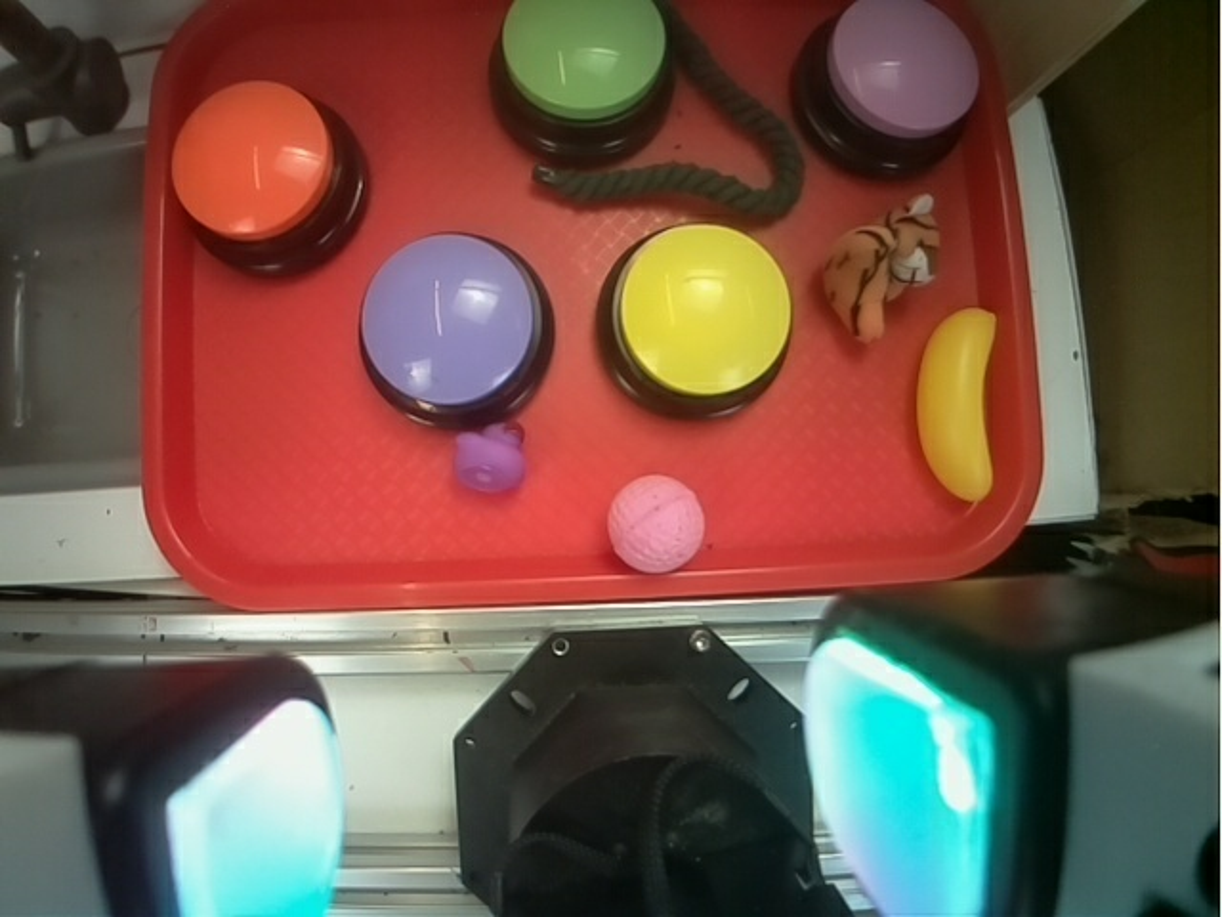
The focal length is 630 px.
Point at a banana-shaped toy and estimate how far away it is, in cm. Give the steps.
Position in the image: (955, 402)
Opposite edges: (953, 495), (957, 311)
Size in the image = √((957 - 953)² + (495 - 311)²) = 184 px
Actual size ≈ 8.6 cm
Distance from the camera = focal length × actual size / size in the image = 630 × 8.6 / 184 = 29.4 cm
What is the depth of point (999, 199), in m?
0.287
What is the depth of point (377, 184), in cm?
30.1
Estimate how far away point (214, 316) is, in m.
0.298
